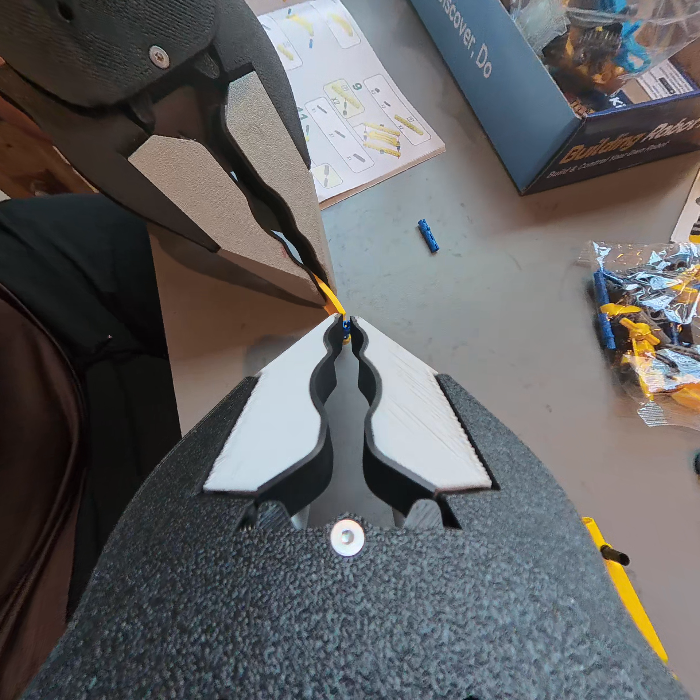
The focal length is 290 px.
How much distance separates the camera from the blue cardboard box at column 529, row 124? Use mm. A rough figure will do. 195 millimetres
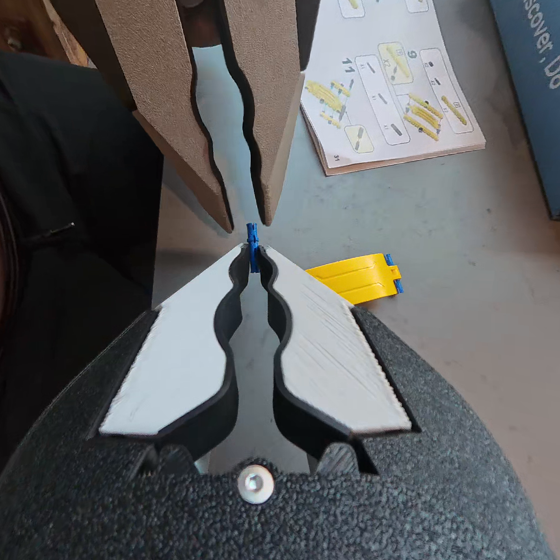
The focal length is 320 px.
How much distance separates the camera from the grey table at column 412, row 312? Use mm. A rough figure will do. 190 millimetres
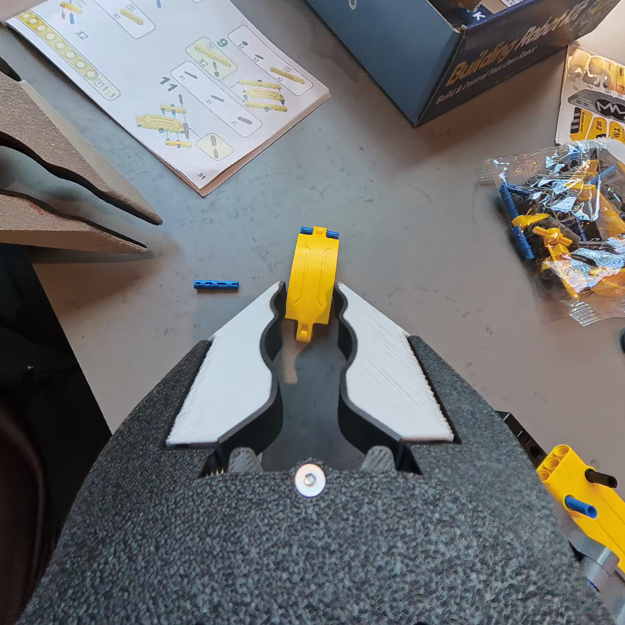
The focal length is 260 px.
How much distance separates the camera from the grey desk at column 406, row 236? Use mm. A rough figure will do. 174 millimetres
